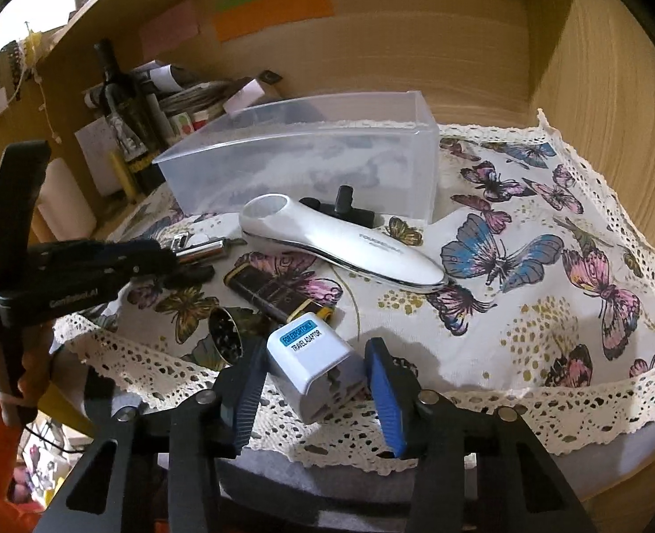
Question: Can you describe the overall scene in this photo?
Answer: A gripper with black jaws and blue inner pads reaches toward a cluttered surface covered by a butterfly-print cloth with lace trim. On the cloth are a clear plastic bin, a white handheld device and several small items, with wooden panels behind them. Another black gripper-like device comes in from the left, and a dark bottle stands among the clutter at the back.

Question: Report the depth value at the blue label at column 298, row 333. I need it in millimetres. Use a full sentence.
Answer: Seen from the camera, the blue label at column 298, row 333 lies at a depth of 104 mm.

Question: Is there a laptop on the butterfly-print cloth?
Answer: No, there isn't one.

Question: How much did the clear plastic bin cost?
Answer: The photo can't tell us that.

